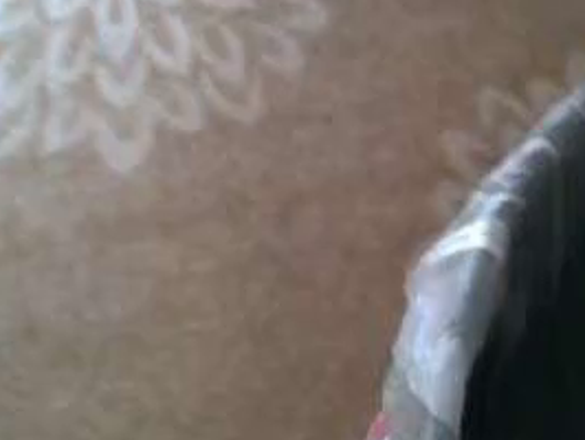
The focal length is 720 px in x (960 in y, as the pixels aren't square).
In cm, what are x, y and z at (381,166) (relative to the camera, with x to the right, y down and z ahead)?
(6.9, -3.1, 54.2)

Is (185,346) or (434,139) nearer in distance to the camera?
(185,346)

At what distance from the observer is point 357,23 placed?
1.988 feet

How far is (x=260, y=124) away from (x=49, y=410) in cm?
21.4

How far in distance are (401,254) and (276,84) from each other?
14.7cm

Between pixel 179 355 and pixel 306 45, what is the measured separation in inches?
8.96

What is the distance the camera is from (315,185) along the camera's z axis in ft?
1.741

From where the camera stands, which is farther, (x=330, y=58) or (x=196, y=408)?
(x=330, y=58)

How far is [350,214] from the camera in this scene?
1.707ft

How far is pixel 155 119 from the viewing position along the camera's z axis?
21.58 inches

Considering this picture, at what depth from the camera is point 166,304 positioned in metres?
0.484

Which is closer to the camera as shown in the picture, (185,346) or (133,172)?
(185,346)

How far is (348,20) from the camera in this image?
605mm

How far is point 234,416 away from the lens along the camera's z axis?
45.1 cm

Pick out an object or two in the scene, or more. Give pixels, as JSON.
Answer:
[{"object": "whitish liner", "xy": [445, 322]}]

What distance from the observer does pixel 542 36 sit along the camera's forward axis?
2.016 feet

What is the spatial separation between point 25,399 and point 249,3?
0.295 metres

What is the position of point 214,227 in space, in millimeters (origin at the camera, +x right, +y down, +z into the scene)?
(-53, 4, 510)
